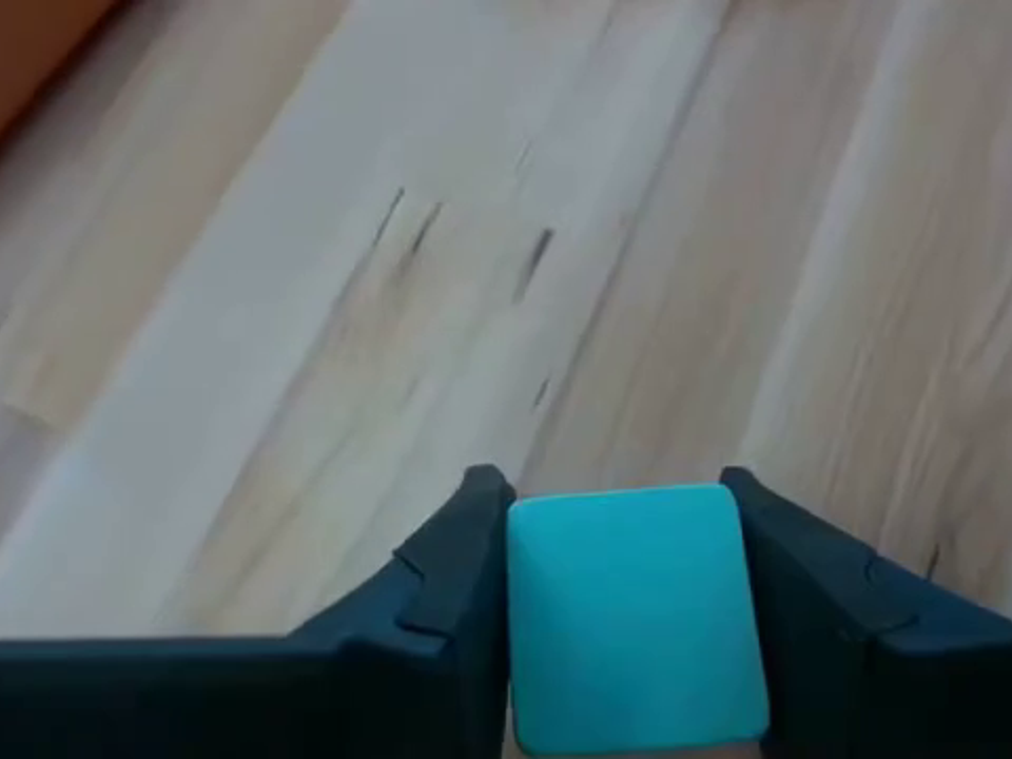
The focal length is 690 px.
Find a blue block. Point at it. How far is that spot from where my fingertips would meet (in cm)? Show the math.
Where the fingertips would meet: at (609, 504), depth ~ 11.0 cm
Blue block: at (635, 644), depth ~ 8.1 cm
Ahead = object depth - fingertip depth = 8.1 - 11.0 = -2.9 cm
Right of the fingertips ~ 0.1 cm
Down from the fingertips ~ 1.2 cm
Distance = sqrt(ahead**2 + right**2 + down**2) = sqrt((-2.9)**2 + 0.1**2 + 1.2**2) = 3.1 cm
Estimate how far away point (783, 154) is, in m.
0.14
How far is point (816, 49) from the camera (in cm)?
14.6
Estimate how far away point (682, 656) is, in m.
0.08
